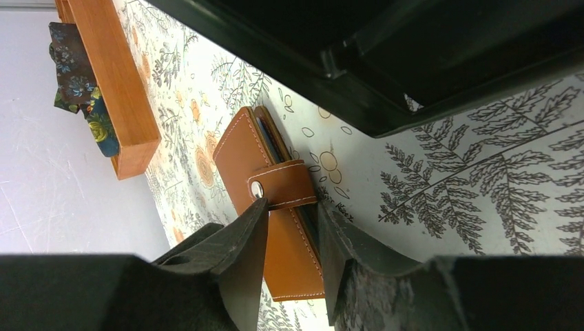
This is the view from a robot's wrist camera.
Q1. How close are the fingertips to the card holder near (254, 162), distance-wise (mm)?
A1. I'd put it at 34 mm.

